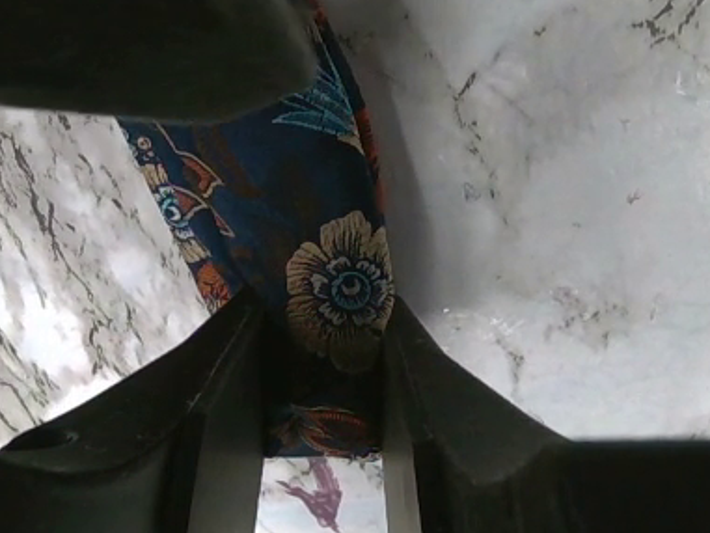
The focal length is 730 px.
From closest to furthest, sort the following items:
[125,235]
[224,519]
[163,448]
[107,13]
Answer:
1. [107,13]
2. [163,448]
3. [224,519]
4. [125,235]

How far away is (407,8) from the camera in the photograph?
12.3 cm

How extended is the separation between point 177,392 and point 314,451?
0.056m

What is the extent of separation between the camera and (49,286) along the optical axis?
0.539 feet

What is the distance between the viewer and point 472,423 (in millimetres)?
81

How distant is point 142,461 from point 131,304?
0.102 m

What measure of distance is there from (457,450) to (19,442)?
4.4 centimetres

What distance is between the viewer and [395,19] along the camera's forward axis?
0.124 m

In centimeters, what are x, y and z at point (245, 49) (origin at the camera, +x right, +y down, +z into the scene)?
(-0.9, -1.8, 5.8)

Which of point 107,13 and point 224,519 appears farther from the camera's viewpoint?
point 224,519

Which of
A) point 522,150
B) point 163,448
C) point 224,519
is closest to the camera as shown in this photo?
point 163,448

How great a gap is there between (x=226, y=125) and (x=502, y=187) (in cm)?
5.4

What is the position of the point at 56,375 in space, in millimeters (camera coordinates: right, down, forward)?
(-72, 26, 178)

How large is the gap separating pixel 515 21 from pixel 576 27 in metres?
0.010

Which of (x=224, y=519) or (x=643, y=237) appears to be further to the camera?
(x=643, y=237)

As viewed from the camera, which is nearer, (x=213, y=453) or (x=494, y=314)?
(x=213, y=453)

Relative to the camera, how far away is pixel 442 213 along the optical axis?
141 mm

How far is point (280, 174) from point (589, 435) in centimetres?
9.4

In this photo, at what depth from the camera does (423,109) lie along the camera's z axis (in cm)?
13.1

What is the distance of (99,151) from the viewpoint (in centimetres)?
14.6

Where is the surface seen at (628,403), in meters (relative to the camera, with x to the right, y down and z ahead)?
(0.058, 0.029, 0.156)

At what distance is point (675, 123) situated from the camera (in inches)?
4.94

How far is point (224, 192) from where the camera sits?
11.8 cm
